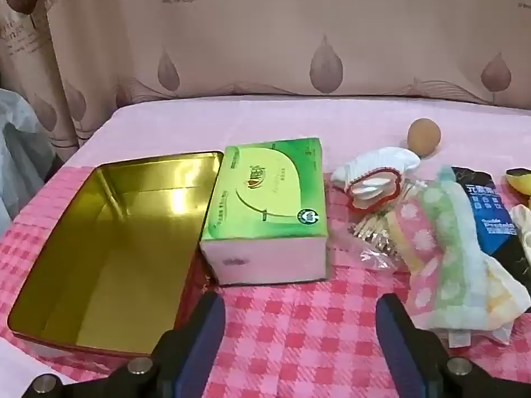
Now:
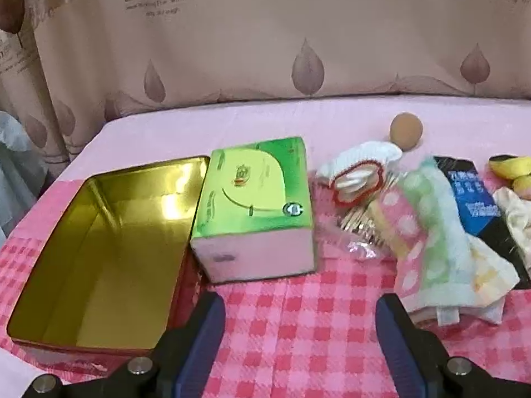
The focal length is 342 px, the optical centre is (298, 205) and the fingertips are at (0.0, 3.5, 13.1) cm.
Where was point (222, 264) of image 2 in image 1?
[232, 268]
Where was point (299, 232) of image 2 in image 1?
[313, 241]
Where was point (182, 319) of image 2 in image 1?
[187, 320]
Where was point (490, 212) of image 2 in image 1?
[506, 230]
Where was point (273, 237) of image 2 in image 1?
[286, 243]
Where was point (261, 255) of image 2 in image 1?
[272, 261]
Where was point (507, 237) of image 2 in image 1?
[522, 258]
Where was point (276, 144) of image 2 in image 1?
[292, 144]
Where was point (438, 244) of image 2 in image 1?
[454, 265]
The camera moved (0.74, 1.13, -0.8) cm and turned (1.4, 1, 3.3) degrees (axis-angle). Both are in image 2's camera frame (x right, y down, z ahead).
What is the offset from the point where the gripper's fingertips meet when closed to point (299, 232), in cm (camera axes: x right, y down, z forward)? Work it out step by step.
In image 1: (313, 241)
Lens distortion: small
Without the rotation = (313, 241) rotated by (-1.4, -1, -3.3) degrees = (309, 249)
Shift in y = 249 - 232 = 17 px
Pixels from centre = 249 - 205 = 44 px
Depth = (focal length * move down - pixels from centre * move ahead) / shift = (342 * 1.13 - 44 * (-0.8)) / 17 = (386.46 - (-35.2)) / 17 = 421.66 / 17 = 24.8 cm
Right of the camera = (x - centre x) * depth / focal length = (299 - 298) * 24.8 / 342 = 0.1 cm
Down from the camera = (y - centre y) * depth / focal length = (232 - 205) * 24.8 / 342 = 2.0 cm
Offset = (right, down, depth) - fingertips = (0.1, 2.0, 24.8) - (0.0, 3.5, 13.1) = (0.1, -1.5, 11.7) cm
Between the fingers? no
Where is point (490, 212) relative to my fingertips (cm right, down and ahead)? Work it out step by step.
In image 1: (506, 230)
Lens distortion: too large to triangulate
Depth by eye ≈ 25.8 cm
Right of the camera ≈ 16.4 cm
Down from the camera ≈ 0.6 cm
Offset = (right, down, depth) - fingertips = (16.4, 0.6, 25.8) - (0.0, 3.5, 13.1) = (16.4, -2.9, 12.7) cm
Between the fingers? no
